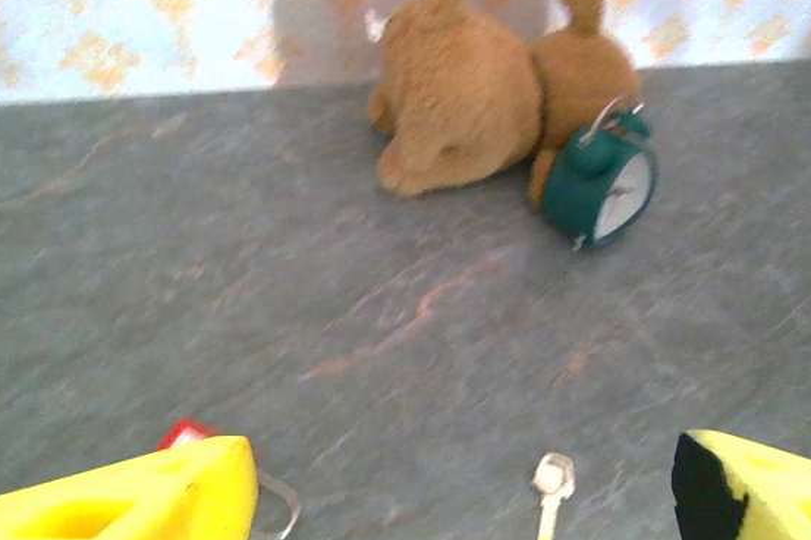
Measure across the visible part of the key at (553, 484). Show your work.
True size: about 4.5 cm
Opposite edges: (553, 454), (553, 533)
Size in pixels = 533 - 454 = 79 px
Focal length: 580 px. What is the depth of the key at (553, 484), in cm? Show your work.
Depth = focal length * true size / size in pixels = 580 * 4.5 / 79 = 33.0 cm
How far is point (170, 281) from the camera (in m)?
0.40
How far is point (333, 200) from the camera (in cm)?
47.1
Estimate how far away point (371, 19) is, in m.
0.54
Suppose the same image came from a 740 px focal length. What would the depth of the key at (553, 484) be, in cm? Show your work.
Depth = focal length * true size / size in pixels = 740 * 4.5 / 79 = 42.2 cm
